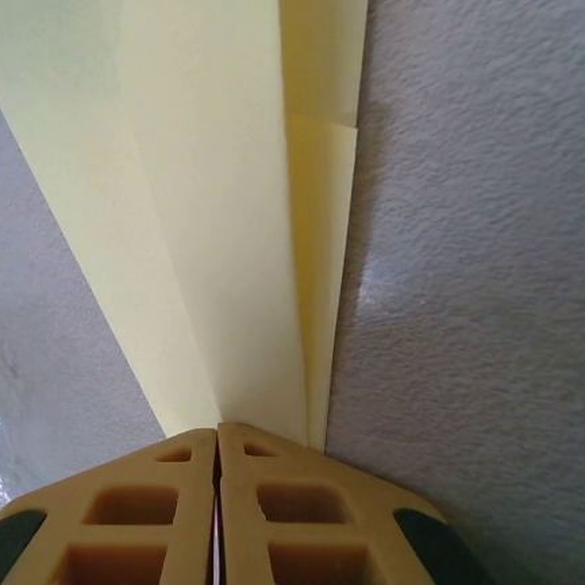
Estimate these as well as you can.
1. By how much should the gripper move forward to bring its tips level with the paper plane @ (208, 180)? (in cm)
0.7 centimeters
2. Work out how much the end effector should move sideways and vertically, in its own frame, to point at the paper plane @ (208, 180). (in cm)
0.2 centimeters to the left; 4.7 centimeters up
